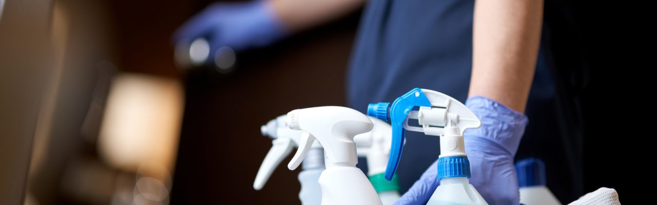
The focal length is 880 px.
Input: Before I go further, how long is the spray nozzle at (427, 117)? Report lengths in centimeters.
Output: approx. 10 centimeters
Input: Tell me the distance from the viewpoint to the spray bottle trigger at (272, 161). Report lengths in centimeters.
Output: approx. 98 centimeters
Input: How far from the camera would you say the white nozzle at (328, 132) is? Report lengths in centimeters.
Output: approx. 86 centimeters
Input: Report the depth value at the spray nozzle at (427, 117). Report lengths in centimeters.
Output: approx. 87 centimeters
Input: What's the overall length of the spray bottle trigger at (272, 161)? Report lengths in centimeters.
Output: approx. 7 centimeters
